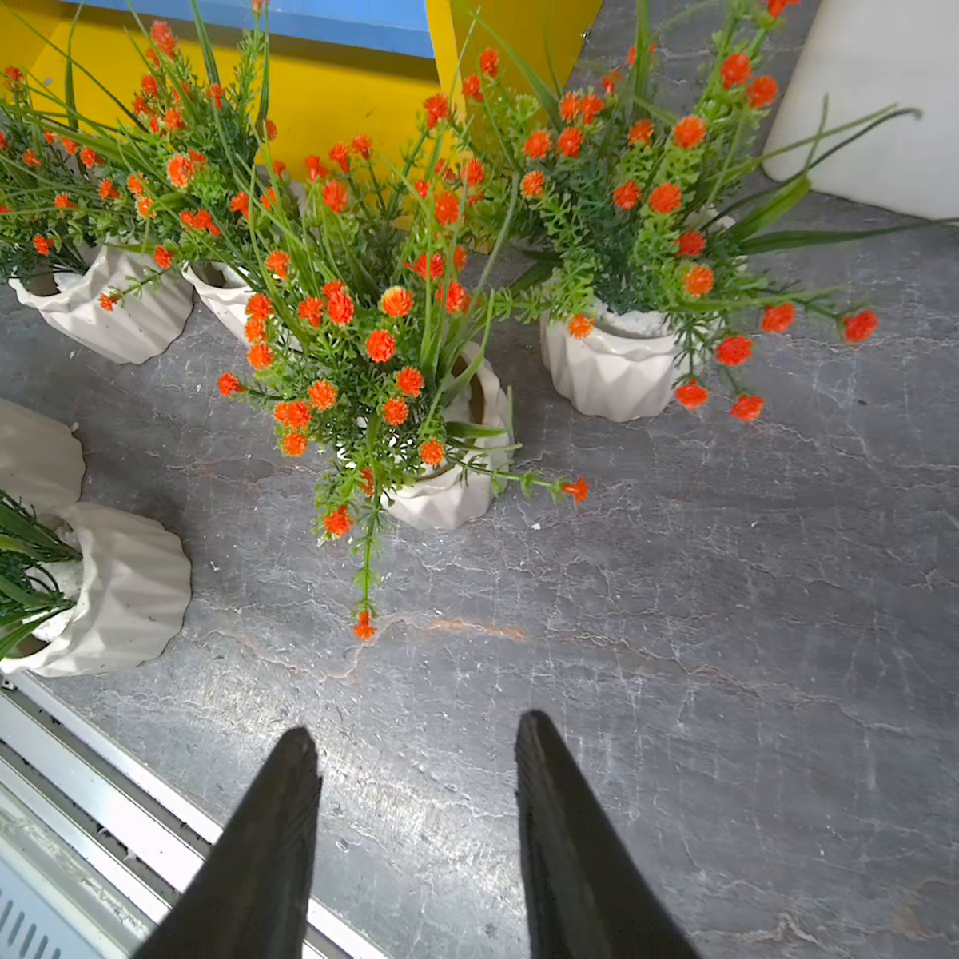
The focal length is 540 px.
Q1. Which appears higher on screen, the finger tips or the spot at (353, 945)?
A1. The finger tips

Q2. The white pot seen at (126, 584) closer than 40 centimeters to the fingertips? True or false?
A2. True

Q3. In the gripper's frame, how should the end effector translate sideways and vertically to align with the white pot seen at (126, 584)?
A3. 15.6 centimeters to the left / 10.1 centimeters down

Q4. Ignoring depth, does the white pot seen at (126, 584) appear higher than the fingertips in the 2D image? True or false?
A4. True

